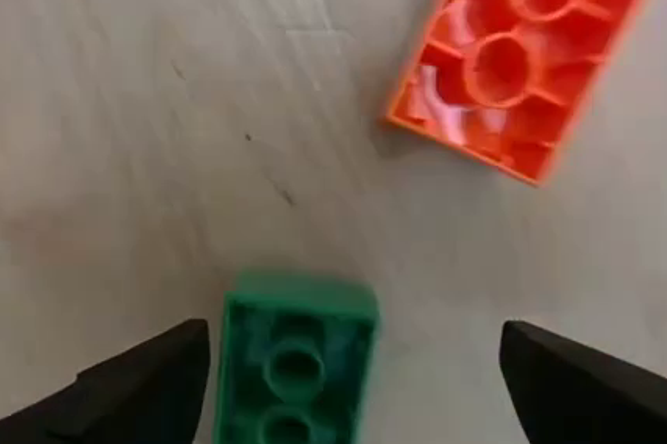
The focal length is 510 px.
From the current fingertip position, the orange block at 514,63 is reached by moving 2 cm to the right, 6 cm up and 0 cm back.
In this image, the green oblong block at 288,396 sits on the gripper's left.
